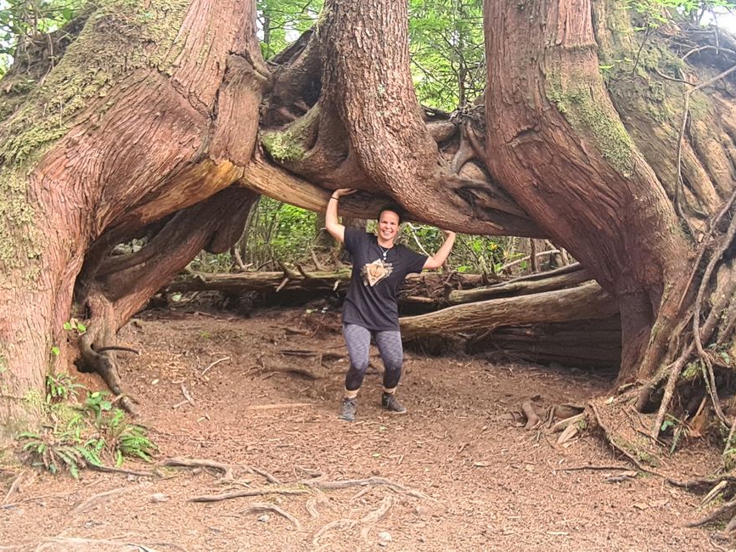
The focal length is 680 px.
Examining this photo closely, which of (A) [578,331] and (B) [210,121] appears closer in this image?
(B) [210,121]

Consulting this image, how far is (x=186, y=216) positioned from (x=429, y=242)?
5192 millimetres

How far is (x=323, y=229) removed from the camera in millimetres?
11200

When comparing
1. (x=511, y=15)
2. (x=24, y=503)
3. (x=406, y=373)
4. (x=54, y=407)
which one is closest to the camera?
(x=24, y=503)

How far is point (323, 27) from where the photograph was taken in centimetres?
598

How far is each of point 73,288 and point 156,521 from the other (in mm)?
2920

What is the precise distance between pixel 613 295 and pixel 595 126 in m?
1.73

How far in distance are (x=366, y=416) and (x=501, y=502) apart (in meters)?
2.33

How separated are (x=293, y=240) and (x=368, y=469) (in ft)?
26.8

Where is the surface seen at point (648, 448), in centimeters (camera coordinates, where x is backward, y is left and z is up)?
(-409, -172, -106)

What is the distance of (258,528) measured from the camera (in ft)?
10.9

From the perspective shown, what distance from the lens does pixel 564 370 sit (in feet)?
26.1

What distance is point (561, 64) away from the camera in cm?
529

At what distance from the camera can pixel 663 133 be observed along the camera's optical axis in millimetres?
5342

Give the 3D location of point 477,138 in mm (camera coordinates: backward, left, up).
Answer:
(-6122, -995, 1239)

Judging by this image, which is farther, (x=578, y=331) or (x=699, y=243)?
(x=578, y=331)

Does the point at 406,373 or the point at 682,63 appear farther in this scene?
the point at 406,373

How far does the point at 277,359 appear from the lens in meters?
7.57

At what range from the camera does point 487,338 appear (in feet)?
27.5

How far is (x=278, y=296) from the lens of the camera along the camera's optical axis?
32.4ft

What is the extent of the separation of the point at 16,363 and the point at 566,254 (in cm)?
703

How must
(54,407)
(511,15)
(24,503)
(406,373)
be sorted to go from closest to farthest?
(24,503) < (54,407) < (511,15) < (406,373)

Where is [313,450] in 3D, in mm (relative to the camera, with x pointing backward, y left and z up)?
(-4795, 369, -1211)
